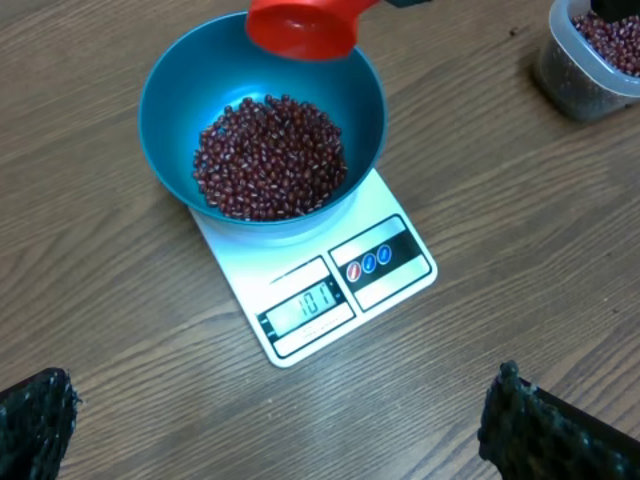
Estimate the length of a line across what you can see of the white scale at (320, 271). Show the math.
Actual size ≈ 15.1 cm
Edge pixels: (235, 292), (396, 202)
Size in pixels = √((396 − 235)² + (292 − 202)²) = 184 px
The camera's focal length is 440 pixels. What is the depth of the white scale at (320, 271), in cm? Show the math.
Depth = focal length × actual size ÷ size in pixels = 440 × 15.1 ÷ 184 = 36.1 cm
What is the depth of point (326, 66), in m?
0.336
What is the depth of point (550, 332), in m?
0.348
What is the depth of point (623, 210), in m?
0.382
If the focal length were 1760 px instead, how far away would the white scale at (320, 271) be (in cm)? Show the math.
Depth = focal length × actual size ÷ size in pixels = 1760 × 15.1 ÷ 184 = 144.4 cm
